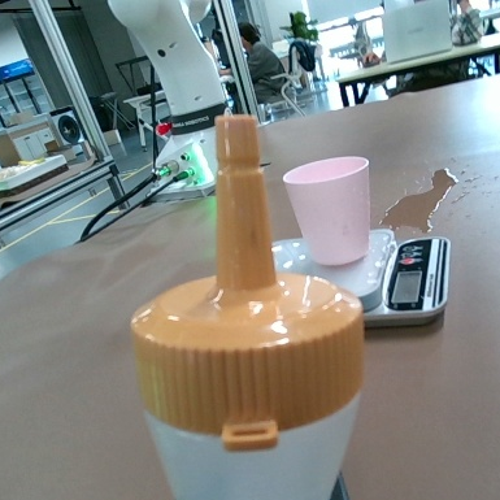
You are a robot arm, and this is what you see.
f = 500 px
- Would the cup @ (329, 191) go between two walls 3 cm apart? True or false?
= false
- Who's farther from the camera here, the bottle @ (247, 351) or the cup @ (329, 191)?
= cup
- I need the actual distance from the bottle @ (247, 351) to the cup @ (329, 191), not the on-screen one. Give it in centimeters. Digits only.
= 35.0
